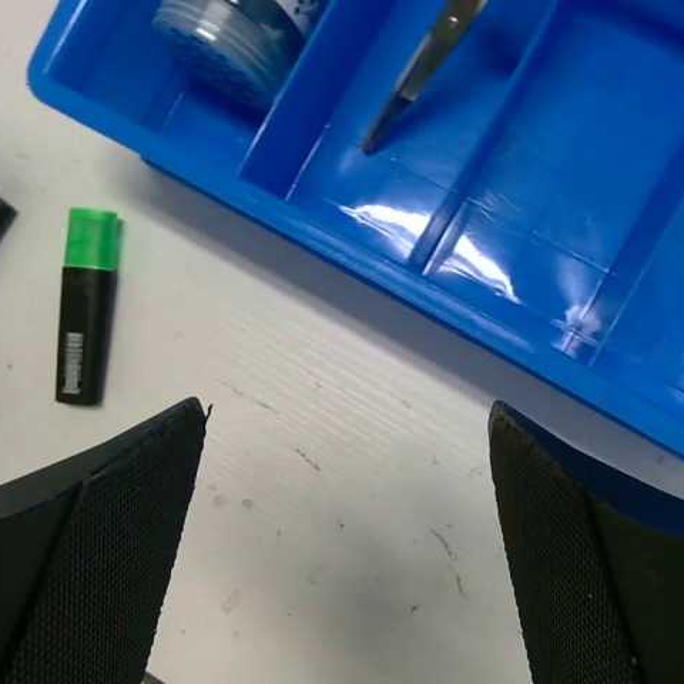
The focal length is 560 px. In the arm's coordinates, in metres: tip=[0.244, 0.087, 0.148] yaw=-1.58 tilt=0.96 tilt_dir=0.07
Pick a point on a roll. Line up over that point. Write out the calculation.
Roll: pixel (218, 36)
Going straight down, the gripper lands at: (388, 401)
Gap right in the image ≈ -0.066 m
Gap up in the image ≈ 0.156 m
Image right, in the arm's axes = (cos(yaw), sin(yaw)) = (cos(-1.58), sin(-1.58)) = (-0.009, -1.000)
Image up, in the arm's axes = (-sin(yaw), cos(yaw)) = (1.000, -0.009)
Move = gap right · image right + gap up · image up = -0.066 · (-0.009, -1.000) + 0.156 · (1.000, -0.009) = (0.157, 0.065) m
Goal = tip + move = (0.244, 0.087) + (0.157, 0.065) = (0.401, 0.152) m
Length of the move = √(0.157² + 0.065²) = 0.170 m
Already lined up (within 0.02 m)? 0.170 ≥ 0.02, so no
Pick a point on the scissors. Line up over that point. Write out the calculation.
Scissors: pixel (432, 64)
Going straight down, the gripper lands at: (388, 401)
Gap right in the image ≈ 0.024 m
Gap up in the image ≈ 0.153 m
Image right, in the arm's axes = (cos(yaw), sin(yaw)) = (cos(-1.58), sin(-1.58)) = (-0.009, -1.000)
Image up, in the arm's axes = (-sin(yaw), cos(yaw)) = (1.000, -0.009)
Move = gap right · image right + gap up · image up = 0.024 · (-0.009, -1.000) + 0.153 · (1.000, -0.009) = (0.153, -0.025) m
Goal = tip + move = (0.244, 0.087) + (0.153, -0.025) = (0.397, 0.062) m
Length of the move = √(0.153² + (-0.025)²) = 0.155 m
Already lined up (within 0.02 m)? 0.155 ≥ 0.02, so no
